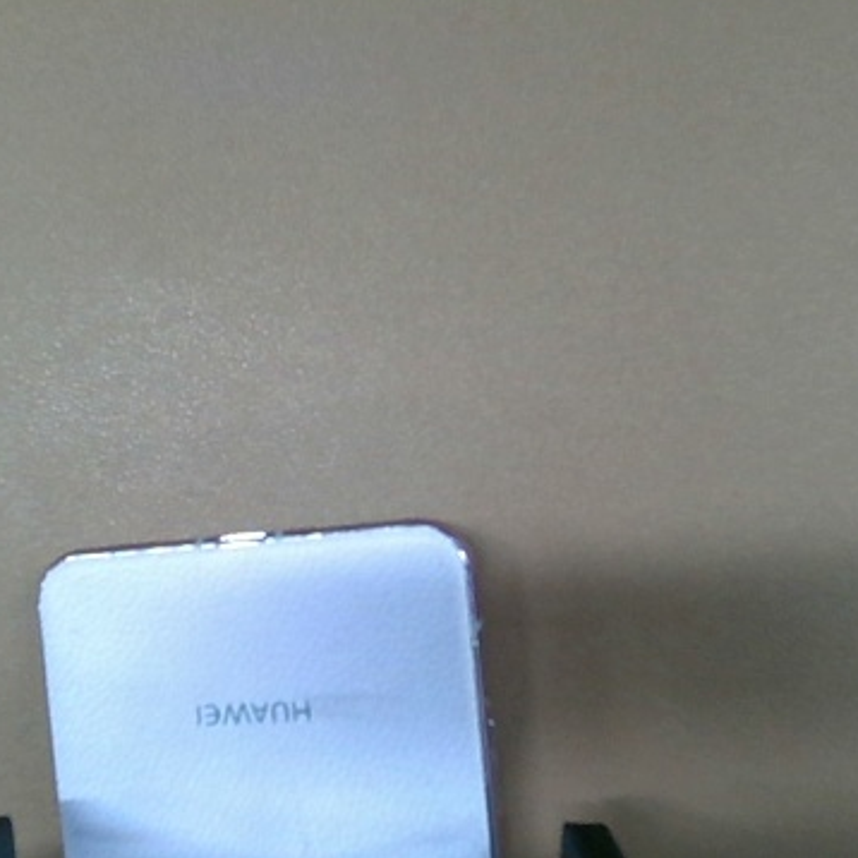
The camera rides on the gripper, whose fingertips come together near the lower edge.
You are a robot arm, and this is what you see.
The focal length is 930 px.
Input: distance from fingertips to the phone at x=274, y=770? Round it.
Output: 2 cm
